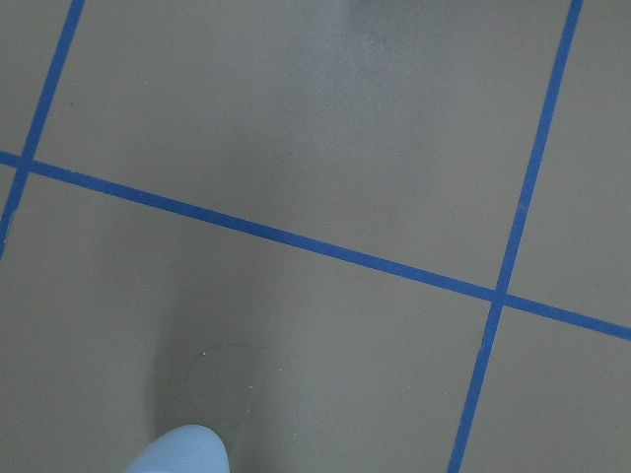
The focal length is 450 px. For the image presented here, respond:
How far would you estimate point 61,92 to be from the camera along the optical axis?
369 mm

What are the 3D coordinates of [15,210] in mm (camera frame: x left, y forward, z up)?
(241, 364, 20)

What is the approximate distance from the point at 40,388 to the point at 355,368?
0.829 ft

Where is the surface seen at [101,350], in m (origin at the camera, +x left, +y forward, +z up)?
(0.172, 0.365, -0.093)

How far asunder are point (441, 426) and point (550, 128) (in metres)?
0.270

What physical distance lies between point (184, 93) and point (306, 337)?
8.85 inches

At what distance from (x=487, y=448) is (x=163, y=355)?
28.0 centimetres

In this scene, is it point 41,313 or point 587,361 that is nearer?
point 41,313

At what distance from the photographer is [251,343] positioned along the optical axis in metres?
0.372

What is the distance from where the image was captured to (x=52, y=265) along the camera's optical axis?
1.195 feet

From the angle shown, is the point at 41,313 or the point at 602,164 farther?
the point at 602,164

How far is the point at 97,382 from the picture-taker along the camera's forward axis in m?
0.364

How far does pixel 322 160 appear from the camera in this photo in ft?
1.245

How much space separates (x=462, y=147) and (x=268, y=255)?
0.188 meters

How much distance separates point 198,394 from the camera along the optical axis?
36.9 centimetres

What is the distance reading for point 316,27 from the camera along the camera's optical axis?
1.255 ft

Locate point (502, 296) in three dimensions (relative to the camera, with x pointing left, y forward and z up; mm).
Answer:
(-158, 385, -52)

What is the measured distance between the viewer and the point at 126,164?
370 mm

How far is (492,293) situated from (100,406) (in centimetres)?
33.5

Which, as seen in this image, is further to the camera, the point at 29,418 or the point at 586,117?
the point at 586,117

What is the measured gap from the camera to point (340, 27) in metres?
0.384
